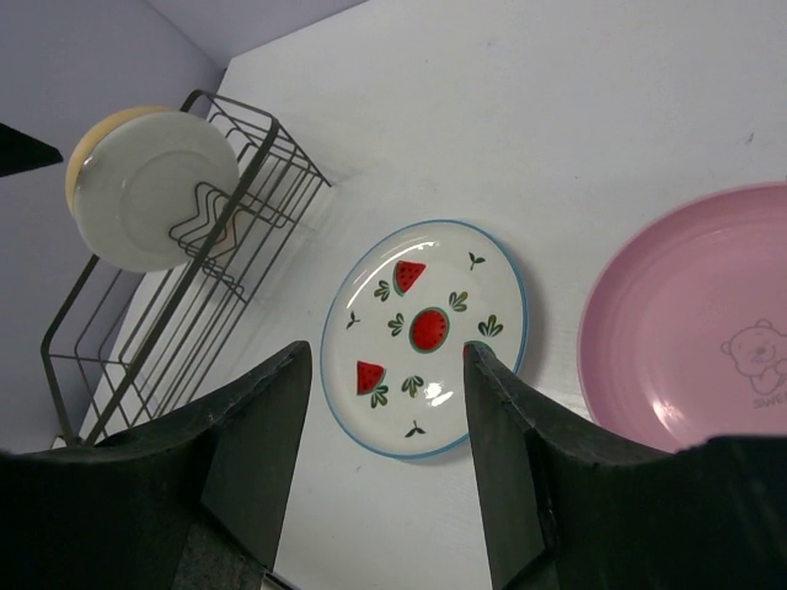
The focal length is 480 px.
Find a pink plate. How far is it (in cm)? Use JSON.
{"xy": [684, 326], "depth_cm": 30.4}
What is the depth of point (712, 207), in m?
0.30
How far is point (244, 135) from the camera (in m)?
0.75
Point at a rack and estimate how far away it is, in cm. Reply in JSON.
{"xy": [140, 355], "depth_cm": 50.1}
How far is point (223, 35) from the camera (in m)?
0.84
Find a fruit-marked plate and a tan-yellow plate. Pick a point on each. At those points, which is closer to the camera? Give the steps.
Fruit-marked plate: pixel (438, 288), depth ≈ 42.1 cm
Tan-yellow plate: pixel (78, 162), depth ≈ 47.8 cm
Depths: 42.1 < 47.8
Closer to the camera: fruit-marked plate
